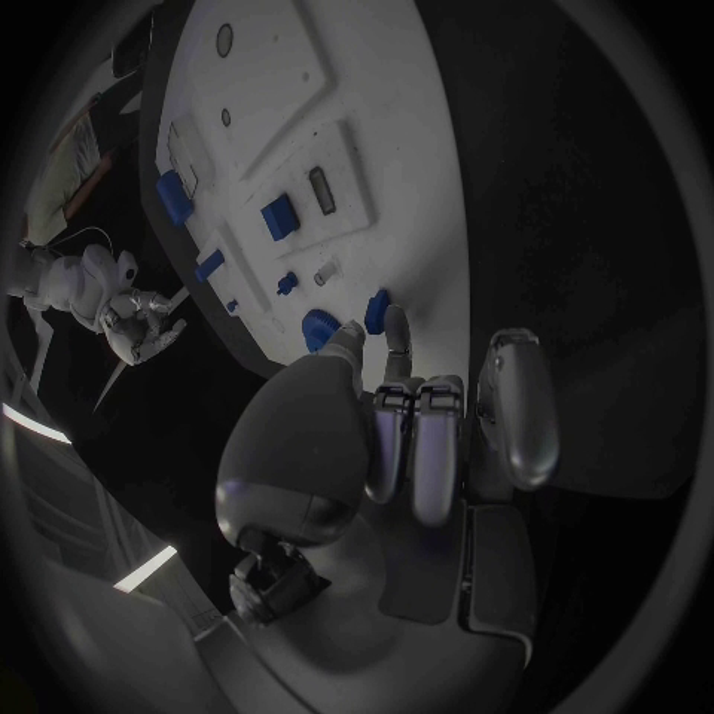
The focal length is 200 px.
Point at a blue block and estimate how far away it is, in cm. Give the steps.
Position in the image: (281, 219)
Opposite edges: (273, 201), (288, 233)
Span in the image = √((288 − 273)² + (233 − 201)²) = 35 px
Actual span ≈ 2.1 cm
Depth = focal length × actual span / span in the image = 200 × 2.1 / 35 = 12.0 cm
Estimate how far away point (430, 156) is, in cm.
7.4
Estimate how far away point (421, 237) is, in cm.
10.3
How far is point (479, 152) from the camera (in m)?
0.065
